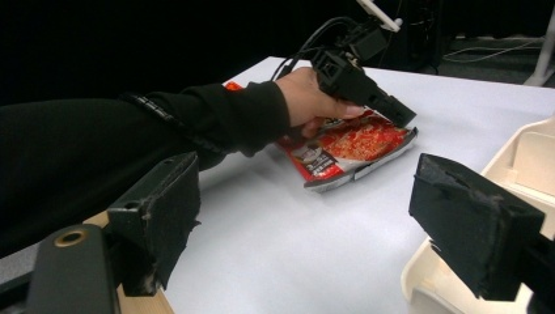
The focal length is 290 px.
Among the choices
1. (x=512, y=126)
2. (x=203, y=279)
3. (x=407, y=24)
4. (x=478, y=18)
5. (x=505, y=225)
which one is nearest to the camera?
(x=505, y=225)

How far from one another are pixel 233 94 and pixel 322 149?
4.78 inches

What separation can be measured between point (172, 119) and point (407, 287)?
0.746 ft

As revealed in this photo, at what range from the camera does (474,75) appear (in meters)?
1.599

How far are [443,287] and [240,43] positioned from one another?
55.77 inches

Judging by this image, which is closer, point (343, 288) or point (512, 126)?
point (343, 288)

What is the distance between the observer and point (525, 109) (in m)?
0.352

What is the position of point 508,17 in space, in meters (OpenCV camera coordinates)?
(1.417, -0.851, 1.730)

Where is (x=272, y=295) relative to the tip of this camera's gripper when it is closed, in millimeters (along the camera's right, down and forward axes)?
(-12, 116, 138)

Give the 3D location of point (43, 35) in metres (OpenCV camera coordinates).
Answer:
(-0.710, -0.368, 0.861)

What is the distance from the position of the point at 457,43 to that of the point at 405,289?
2.273 metres

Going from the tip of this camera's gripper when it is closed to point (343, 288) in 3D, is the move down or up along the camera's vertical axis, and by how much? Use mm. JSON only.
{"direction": "down", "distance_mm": 105}

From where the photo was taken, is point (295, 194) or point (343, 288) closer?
point (343, 288)

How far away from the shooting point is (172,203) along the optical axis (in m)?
0.075

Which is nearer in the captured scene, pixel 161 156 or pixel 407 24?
pixel 161 156

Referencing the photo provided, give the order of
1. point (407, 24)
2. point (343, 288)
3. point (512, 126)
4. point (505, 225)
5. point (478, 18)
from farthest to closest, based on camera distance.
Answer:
point (478, 18)
point (407, 24)
point (512, 126)
point (343, 288)
point (505, 225)

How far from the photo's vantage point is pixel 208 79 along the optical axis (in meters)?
1.346

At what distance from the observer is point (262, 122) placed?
29.3cm

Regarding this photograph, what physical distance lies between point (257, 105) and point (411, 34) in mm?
1655

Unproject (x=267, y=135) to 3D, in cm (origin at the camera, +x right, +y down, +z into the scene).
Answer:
(-1.0, -2.2, 30.2)

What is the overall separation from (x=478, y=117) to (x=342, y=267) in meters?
0.273

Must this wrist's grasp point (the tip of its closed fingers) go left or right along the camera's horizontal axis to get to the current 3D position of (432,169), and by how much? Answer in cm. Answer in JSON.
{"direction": "right", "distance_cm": 3.8}

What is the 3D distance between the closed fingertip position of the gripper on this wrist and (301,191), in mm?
232

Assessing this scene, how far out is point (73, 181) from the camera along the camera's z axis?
22.5 centimetres

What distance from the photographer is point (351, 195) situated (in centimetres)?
31.6

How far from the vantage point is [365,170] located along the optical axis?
31.4 cm

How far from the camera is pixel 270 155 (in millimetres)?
415
